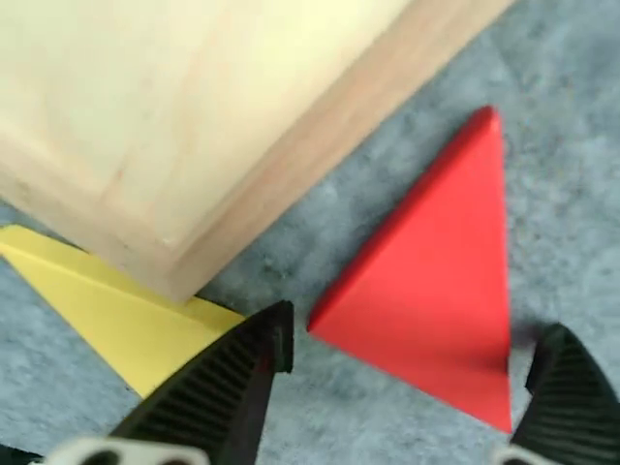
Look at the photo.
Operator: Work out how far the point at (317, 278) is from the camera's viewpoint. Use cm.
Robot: Roughly 11.4 cm.
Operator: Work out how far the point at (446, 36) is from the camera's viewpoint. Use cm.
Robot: Roughly 7.0 cm.
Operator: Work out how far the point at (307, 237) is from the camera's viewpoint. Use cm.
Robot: Roughly 10.7 cm.
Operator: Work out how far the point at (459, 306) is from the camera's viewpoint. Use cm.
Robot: Roughly 10.3 cm.
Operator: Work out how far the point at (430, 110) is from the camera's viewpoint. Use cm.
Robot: Roughly 8.5 cm.
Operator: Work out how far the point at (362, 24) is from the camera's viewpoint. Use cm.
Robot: Roughly 7.6 cm.
